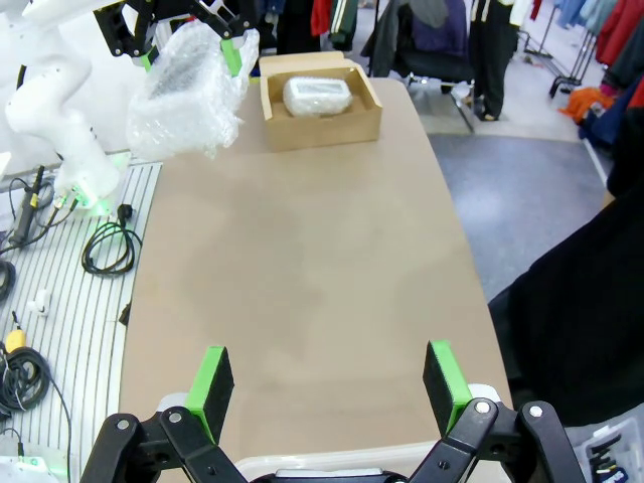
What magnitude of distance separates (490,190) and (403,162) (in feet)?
4.82

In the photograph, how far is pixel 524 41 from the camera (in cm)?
322.4

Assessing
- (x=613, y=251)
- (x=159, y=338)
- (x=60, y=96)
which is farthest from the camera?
(x=60, y=96)

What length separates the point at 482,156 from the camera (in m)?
2.12

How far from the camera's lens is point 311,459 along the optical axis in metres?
0.37

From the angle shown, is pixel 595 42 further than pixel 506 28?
Yes

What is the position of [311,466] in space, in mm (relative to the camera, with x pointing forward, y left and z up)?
(368, 13, -247)

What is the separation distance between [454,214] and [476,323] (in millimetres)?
222

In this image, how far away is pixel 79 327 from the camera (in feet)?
2.20

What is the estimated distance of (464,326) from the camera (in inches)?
21.49

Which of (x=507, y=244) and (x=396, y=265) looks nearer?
(x=396, y=265)

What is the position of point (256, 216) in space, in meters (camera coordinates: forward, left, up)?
(0.664, 0.122, 0.059)

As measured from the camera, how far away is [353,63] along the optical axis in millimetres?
829

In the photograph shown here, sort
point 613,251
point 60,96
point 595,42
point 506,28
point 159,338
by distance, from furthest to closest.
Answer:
1. point 595,42
2. point 506,28
3. point 60,96
4. point 159,338
5. point 613,251

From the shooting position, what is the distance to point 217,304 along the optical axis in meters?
0.57

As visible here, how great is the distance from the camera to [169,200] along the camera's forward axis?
690 mm

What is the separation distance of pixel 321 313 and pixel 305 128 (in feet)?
1.25

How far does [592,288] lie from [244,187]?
0.65 metres

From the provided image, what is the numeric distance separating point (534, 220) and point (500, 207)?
22.6cm

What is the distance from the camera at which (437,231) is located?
64.7cm

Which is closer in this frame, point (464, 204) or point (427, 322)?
point (427, 322)

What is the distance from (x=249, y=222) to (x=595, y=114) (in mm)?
3108

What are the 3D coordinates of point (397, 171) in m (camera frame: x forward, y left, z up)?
(0.731, -0.154, 0.159)
